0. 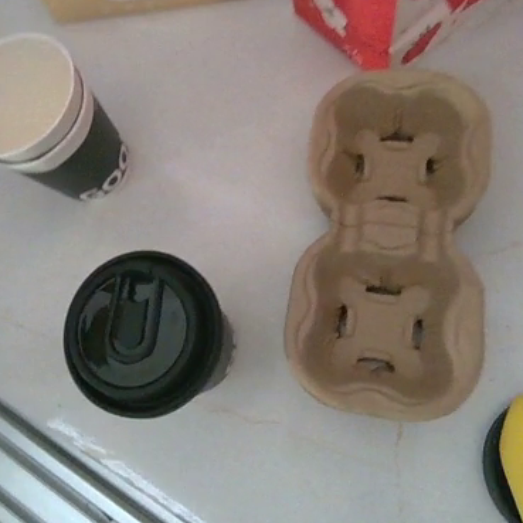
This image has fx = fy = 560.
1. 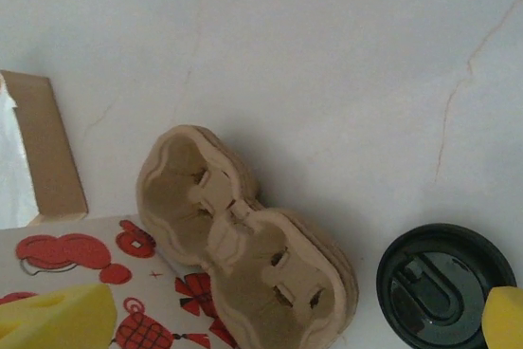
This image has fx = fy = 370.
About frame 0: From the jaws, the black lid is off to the left as seen in the photo.
